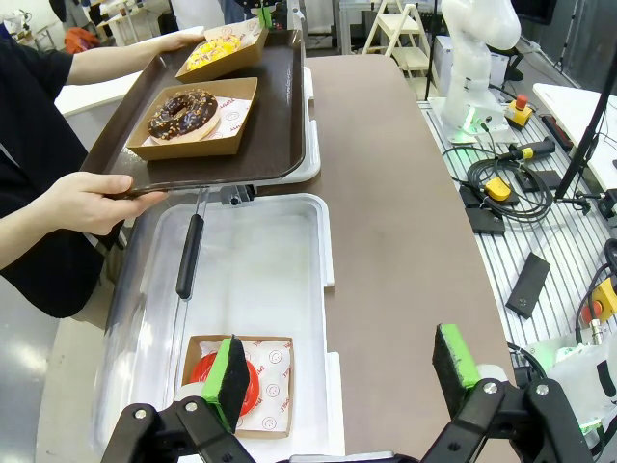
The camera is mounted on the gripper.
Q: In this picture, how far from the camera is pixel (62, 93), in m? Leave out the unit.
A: 1.196
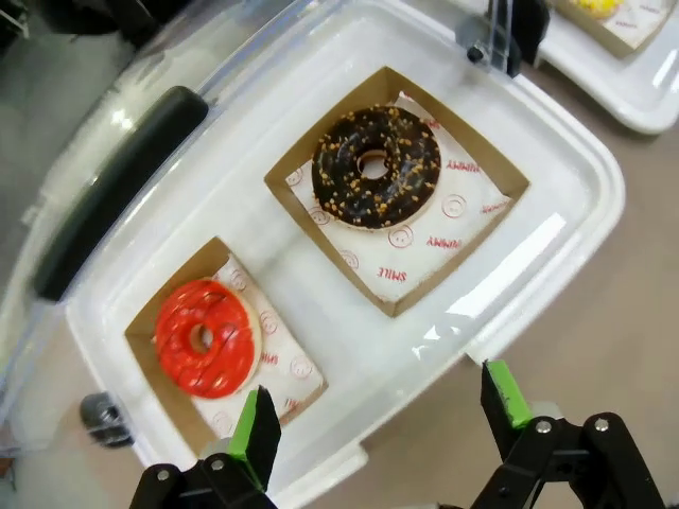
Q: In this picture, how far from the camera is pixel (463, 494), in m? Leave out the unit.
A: 0.246
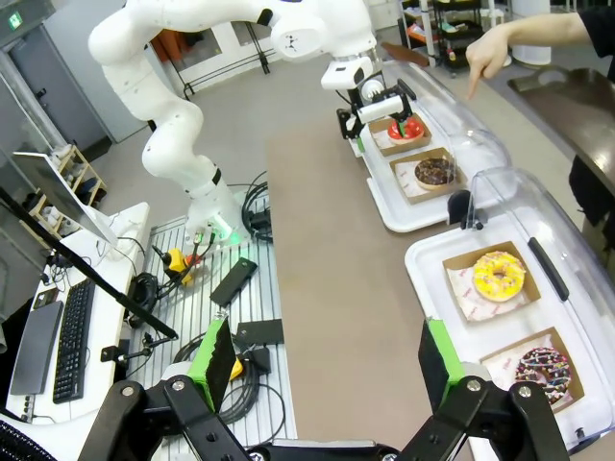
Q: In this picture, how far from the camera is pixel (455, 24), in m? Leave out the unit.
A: 2.447
